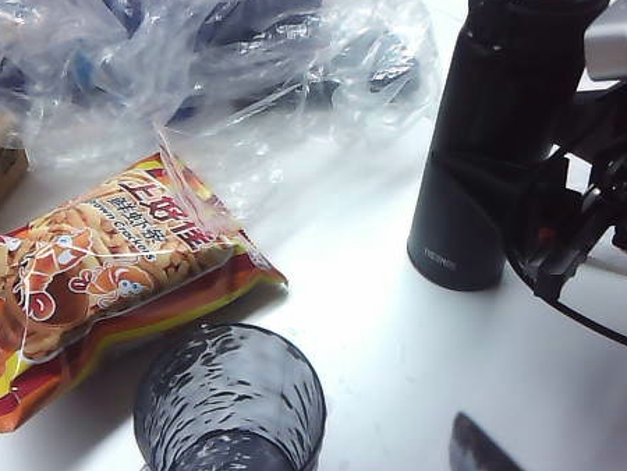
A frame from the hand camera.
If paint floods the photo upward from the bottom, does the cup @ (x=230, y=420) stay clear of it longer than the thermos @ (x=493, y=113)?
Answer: no
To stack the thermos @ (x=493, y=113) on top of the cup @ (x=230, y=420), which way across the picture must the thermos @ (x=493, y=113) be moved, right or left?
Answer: left
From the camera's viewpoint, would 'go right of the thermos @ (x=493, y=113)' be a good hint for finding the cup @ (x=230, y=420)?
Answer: no
